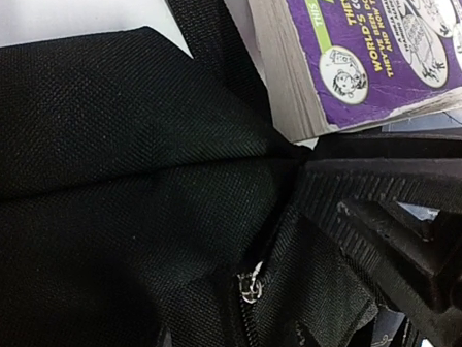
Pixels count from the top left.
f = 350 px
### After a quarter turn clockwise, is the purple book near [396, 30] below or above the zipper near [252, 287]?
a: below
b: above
a: below

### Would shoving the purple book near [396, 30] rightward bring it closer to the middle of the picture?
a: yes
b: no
b: no

